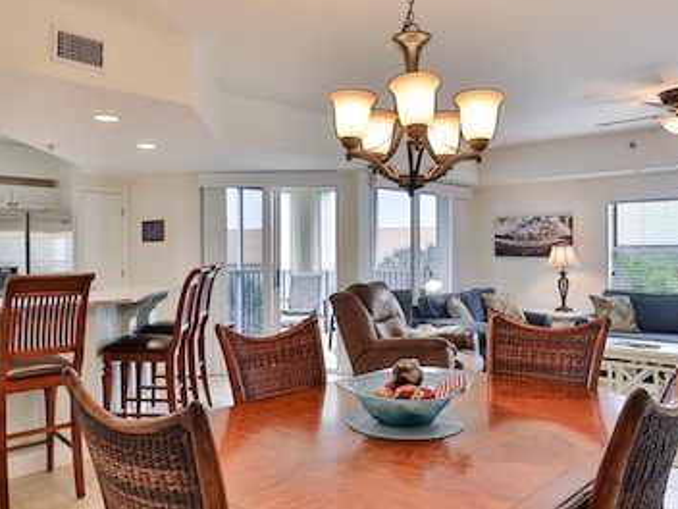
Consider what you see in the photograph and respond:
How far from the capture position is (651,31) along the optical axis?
3492mm

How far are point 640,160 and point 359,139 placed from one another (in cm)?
479

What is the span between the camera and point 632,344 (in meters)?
5.02

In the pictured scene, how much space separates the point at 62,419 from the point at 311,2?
8.72ft

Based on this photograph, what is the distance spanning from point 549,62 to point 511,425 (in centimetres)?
299

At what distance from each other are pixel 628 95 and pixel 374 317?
8.54ft

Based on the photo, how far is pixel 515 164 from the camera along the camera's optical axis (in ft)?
23.1

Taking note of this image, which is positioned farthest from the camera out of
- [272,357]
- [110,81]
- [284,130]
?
[284,130]

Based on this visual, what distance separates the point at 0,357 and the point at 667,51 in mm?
4066

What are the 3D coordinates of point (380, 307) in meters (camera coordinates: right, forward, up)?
(0.32, 4.81, -0.44)

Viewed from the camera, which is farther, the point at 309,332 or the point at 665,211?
the point at 665,211

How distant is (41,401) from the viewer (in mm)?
3245

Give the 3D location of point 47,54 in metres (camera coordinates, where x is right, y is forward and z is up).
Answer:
(-1.37, 2.77, 0.93)

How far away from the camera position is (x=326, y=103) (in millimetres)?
5059

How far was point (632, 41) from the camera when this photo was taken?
3.64 metres

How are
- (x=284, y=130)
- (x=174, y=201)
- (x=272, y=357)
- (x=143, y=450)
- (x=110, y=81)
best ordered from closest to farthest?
(x=143, y=450)
(x=272, y=357)
(x=110, y=81)
(x=284, y=130)
(x=174, y=201)

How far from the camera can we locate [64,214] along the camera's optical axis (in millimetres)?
6264

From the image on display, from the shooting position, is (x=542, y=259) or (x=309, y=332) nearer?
(x=309, y=332)

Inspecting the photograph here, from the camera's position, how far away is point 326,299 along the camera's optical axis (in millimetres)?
6281

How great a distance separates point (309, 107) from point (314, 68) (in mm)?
1139

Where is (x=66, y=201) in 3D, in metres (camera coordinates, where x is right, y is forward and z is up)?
(-3.03, 6.50, 0.58)

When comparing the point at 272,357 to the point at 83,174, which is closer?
the point at 272,357

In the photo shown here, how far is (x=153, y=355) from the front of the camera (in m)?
3.50
